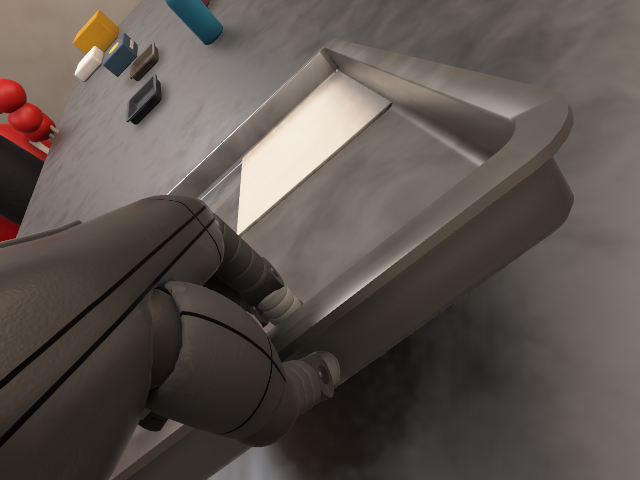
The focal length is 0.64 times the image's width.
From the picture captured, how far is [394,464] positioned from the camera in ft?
0.798

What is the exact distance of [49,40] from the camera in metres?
3.781

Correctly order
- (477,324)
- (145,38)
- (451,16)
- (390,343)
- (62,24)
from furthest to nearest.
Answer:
(62,24), (145,38), (451,16), (477,324), (390,343)

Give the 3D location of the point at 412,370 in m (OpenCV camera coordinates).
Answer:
(0.059, 0.083, 0.266)

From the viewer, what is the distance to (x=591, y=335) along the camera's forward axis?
0.714 ft

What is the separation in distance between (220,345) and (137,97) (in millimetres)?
1099

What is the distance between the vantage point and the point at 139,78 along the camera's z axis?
116.2 centimetres

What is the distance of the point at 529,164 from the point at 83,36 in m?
2.233

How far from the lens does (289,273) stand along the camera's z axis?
0.789 ft

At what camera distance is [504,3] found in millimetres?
396

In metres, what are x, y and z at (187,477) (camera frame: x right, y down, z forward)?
(-0.055, 0.098, 0.172)

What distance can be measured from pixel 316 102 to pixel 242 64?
0.345 m

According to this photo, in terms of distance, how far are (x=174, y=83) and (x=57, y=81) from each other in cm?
393.5

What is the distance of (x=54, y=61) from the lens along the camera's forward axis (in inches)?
153.15

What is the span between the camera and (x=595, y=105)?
284 mm

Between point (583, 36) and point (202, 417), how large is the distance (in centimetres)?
38.0

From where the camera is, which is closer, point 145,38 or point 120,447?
point 120,447

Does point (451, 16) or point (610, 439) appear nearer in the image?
point (610, 439)

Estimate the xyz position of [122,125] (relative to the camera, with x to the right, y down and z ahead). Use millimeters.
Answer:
(-486, -282, 1026)

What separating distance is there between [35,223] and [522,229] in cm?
119.7

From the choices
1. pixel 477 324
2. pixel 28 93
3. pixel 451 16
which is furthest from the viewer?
pixel 28 93

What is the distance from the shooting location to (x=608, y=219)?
242 mm
